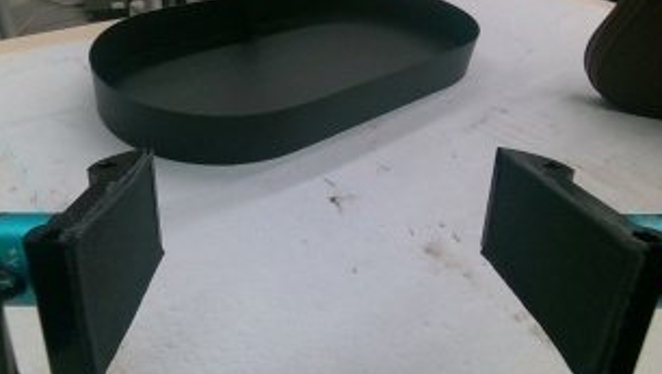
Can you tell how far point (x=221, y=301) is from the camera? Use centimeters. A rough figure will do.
18 cm, roughly.
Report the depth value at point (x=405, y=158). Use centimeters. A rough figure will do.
27 cm, roughly.
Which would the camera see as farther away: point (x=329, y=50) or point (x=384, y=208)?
Probably point (x=329, y=50).
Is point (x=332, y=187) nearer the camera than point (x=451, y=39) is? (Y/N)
Y
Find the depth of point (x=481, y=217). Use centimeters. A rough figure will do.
24 cm.
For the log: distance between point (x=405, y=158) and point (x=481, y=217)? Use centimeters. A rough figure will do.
The distance is about 5 cm.
